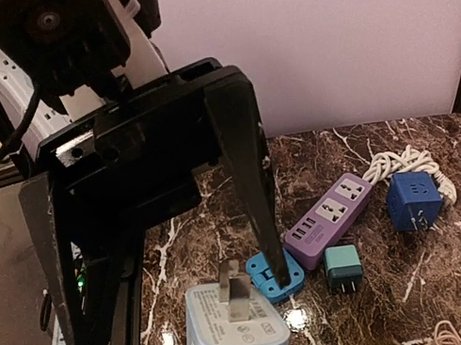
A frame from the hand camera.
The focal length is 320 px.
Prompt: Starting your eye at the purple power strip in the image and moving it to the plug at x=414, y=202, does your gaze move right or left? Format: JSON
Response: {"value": "right"}

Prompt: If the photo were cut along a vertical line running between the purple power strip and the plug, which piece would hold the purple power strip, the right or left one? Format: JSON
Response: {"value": "left"}

